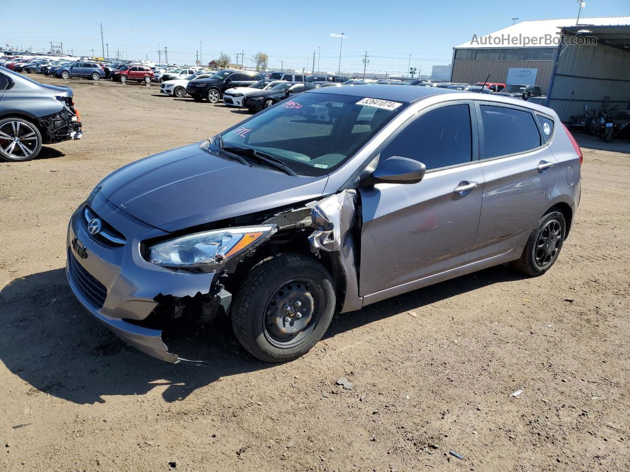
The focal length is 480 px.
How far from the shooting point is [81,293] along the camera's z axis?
306cm

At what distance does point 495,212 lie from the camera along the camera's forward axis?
406 centimetres

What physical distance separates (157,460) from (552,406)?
91.7 inches

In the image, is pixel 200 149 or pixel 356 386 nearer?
pixel 356 386

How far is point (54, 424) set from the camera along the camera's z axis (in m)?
2.58

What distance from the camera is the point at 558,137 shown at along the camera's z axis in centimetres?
479

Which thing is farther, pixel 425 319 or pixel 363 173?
pixel 425 319

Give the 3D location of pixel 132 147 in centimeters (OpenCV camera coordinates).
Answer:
(-394, -190, 1043)

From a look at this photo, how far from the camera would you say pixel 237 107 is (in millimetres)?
23297

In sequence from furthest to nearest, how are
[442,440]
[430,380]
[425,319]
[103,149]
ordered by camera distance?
[103,149] > [425,319] > [430,380] > [442,440]

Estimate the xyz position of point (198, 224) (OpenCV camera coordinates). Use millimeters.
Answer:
(-675, -64, 2795)

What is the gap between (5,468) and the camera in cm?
228

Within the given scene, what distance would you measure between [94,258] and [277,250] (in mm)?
1107

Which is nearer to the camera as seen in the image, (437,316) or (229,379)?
(229,379)

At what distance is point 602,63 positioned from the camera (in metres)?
24.6

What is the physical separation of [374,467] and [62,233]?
4.24 meters

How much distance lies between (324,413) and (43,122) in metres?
7.87

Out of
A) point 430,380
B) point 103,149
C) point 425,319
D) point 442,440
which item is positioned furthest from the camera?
point 103,149

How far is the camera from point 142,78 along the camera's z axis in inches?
1704

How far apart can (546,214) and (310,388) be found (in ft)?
9.93

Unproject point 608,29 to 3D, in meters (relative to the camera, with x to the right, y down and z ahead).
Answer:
(12.27, -8.64, 20.25)

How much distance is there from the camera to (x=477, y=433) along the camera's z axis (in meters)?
2.73

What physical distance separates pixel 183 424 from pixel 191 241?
1013 mm
